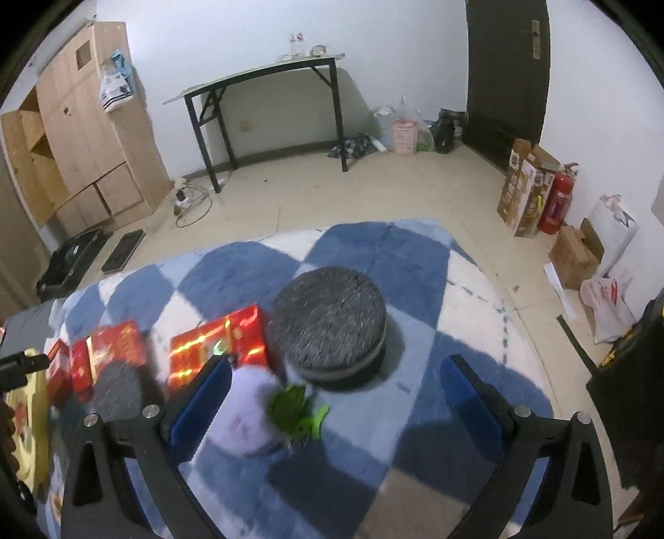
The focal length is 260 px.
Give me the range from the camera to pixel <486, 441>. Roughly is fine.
approx. 61 millimeters
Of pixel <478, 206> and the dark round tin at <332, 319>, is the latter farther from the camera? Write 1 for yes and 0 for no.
0
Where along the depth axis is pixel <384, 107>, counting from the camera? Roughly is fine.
approx. 1441 millimeters
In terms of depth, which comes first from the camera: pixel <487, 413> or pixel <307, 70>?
pixel <487, 413>
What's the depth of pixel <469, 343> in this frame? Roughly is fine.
approx. 189 millimeters
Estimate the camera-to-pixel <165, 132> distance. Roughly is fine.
approx. 1398 millimeters
